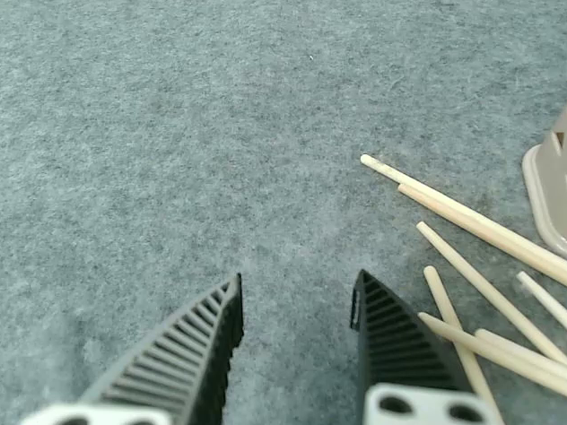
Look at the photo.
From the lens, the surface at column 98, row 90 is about 25.6 cm away.
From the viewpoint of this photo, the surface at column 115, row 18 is 29.3 cm away.
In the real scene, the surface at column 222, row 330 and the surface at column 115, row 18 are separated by 27.4 cm, point to point.
